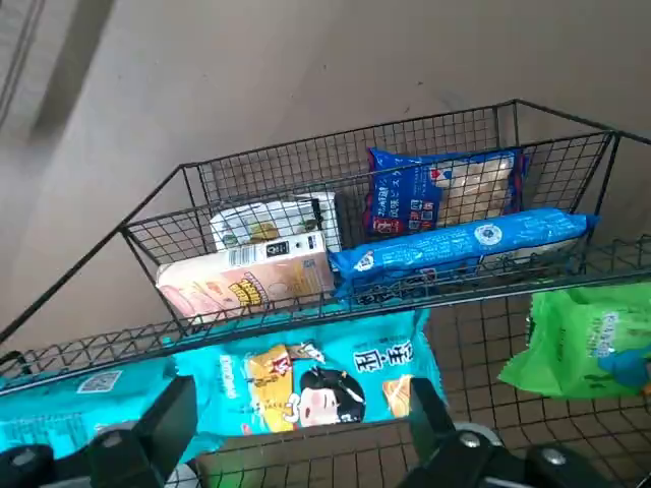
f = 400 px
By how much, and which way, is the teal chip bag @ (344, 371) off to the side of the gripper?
right: 1.6 centimetres
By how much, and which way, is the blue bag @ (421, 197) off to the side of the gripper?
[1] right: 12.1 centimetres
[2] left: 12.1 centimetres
1
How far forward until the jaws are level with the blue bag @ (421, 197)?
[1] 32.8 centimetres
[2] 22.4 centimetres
1
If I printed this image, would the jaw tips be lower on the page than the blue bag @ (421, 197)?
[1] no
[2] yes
2
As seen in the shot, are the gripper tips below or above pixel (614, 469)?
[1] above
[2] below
1
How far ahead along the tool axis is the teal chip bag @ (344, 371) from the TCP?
1.1 centimetres
